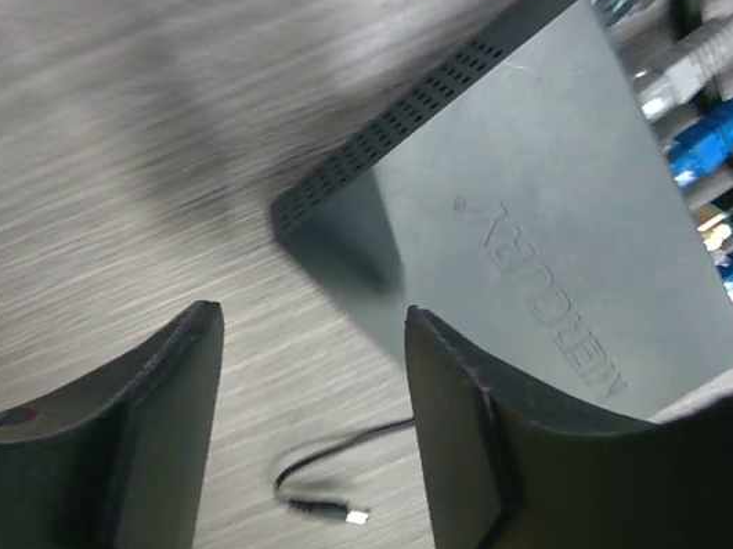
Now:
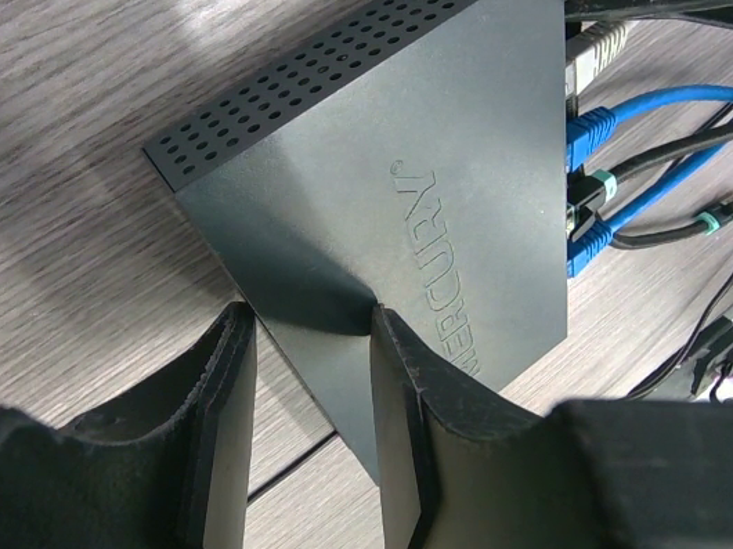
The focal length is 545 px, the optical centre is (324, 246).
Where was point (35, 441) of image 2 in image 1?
on the gripper
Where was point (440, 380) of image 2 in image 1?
on the gripper
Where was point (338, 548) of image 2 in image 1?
hidden
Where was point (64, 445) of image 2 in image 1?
on the gripper
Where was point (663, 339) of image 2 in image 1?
out of view
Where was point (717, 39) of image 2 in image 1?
out of view
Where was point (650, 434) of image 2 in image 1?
on the gripper
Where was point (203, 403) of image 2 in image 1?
on the gripper
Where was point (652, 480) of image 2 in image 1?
on the gripper
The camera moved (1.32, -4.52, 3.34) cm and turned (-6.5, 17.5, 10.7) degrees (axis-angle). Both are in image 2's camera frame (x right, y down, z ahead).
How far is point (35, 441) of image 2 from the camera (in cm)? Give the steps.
In image 1: it moves with the camera, so can't triangulate
Estimated depth ≈ 3.8 cm
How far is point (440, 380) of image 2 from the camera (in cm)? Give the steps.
In image 1: it moves with the camera, so can't triangulate
Estimated depth ≈ 9.0 cm
